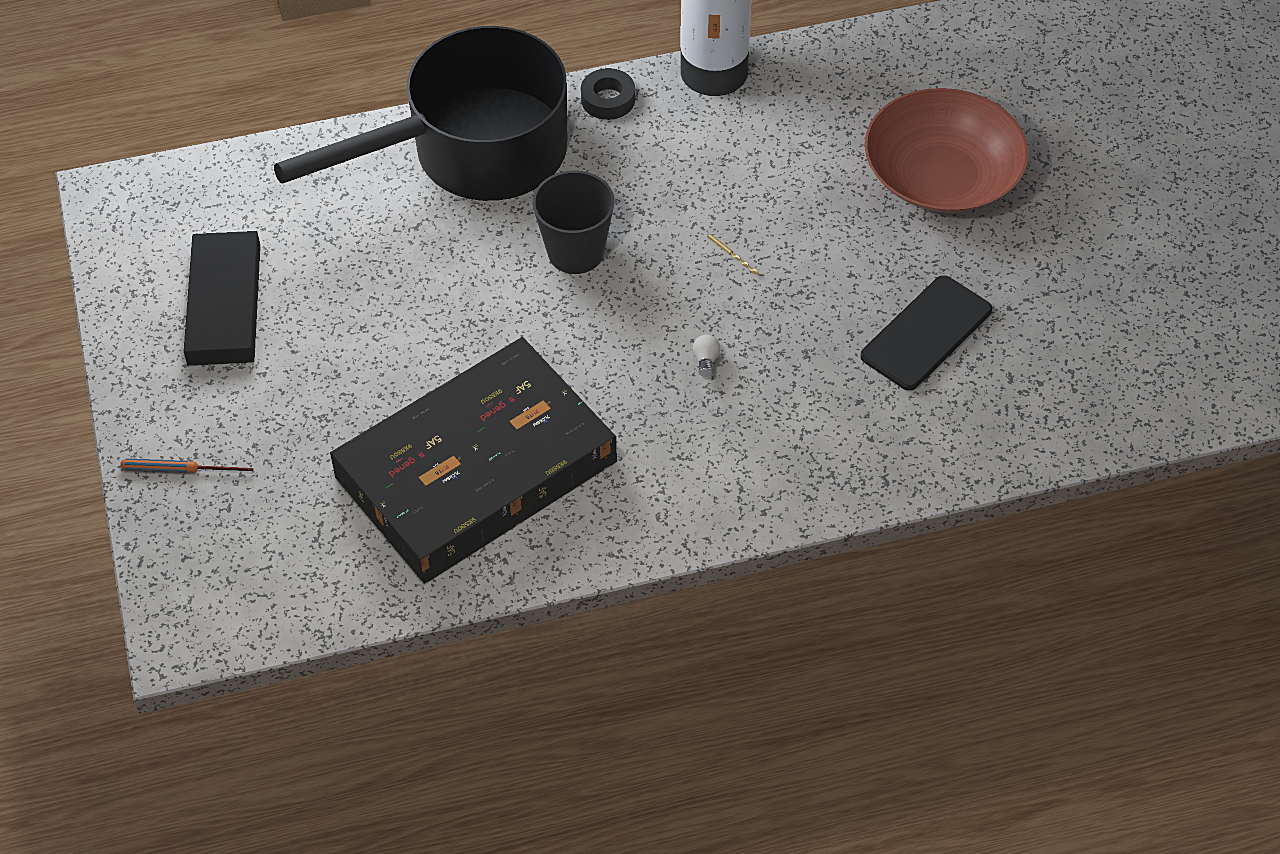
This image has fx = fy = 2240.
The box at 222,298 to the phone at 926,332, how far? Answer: approx. 0.72 meters
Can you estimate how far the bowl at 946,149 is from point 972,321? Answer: approx. 0.24 meters
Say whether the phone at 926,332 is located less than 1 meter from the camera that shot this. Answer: nope
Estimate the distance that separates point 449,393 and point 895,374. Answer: approx. 0.45 meters
